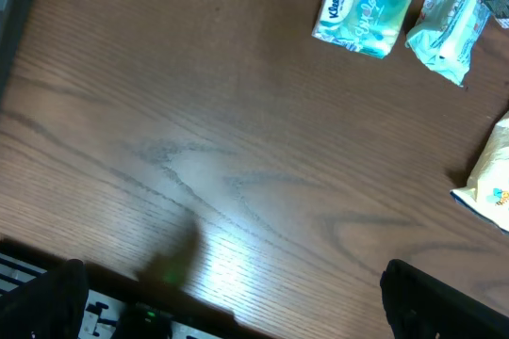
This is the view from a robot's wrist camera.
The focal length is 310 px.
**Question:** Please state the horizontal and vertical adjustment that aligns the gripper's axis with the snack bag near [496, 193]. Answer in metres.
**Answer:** 0.267 metres right; 0.084 metres down

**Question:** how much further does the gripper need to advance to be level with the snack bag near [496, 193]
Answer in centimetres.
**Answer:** 19.4 centimetres

